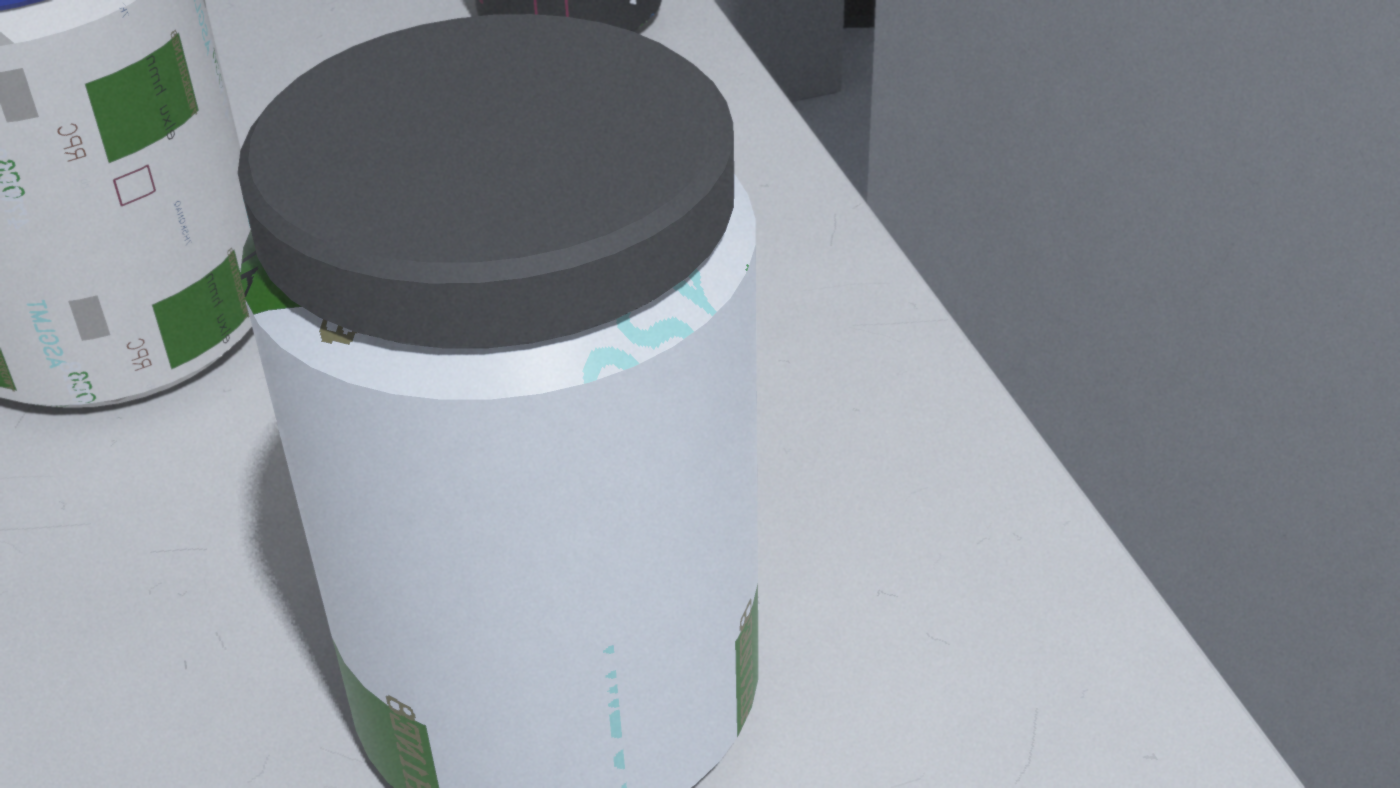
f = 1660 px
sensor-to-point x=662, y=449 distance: 25.3 centimetres
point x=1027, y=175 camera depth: 85.7 centimetres
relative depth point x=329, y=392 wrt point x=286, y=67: -29.3 centimetres
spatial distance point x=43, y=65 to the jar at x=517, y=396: 17.1 centimetres
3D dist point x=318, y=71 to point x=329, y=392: 5.7 centimetres
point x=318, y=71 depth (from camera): 26.6 centimetres
